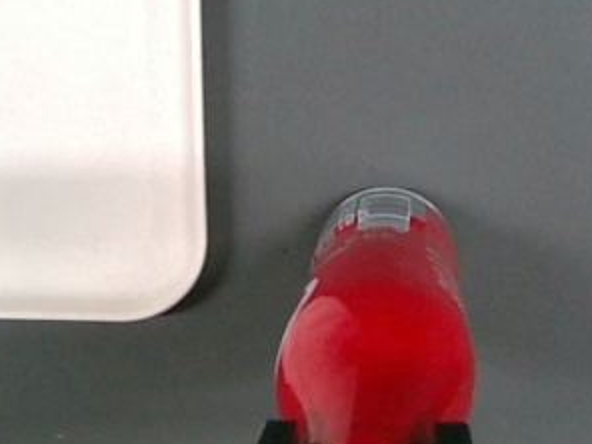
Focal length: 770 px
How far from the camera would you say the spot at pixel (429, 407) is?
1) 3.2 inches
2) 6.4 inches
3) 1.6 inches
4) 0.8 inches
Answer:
2
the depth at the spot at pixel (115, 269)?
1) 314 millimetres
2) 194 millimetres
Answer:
1
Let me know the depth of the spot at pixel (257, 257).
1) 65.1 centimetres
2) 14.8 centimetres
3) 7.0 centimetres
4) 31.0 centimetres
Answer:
4
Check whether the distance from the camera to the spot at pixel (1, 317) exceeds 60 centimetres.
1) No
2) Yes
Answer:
1
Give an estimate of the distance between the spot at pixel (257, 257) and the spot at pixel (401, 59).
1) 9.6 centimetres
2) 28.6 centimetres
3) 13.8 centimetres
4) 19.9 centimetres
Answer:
1
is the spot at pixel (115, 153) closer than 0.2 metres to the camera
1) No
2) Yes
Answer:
1
